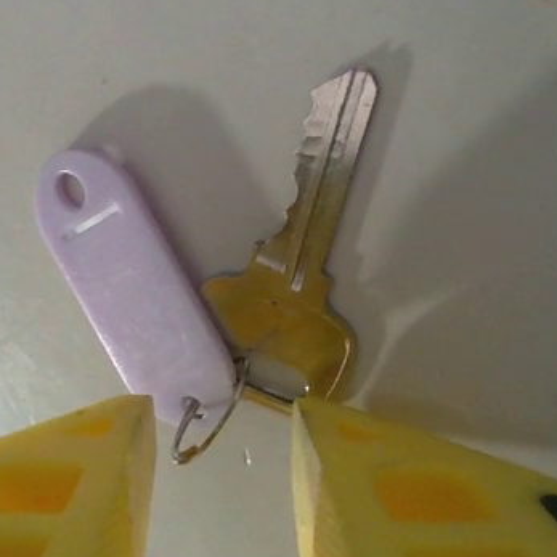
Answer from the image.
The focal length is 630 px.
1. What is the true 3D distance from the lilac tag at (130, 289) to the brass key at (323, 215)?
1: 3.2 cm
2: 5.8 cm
1
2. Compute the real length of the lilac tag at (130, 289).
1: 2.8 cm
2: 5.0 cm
2
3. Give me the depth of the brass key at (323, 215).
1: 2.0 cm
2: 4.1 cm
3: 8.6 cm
3
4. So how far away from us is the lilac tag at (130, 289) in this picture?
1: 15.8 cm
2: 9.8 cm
2
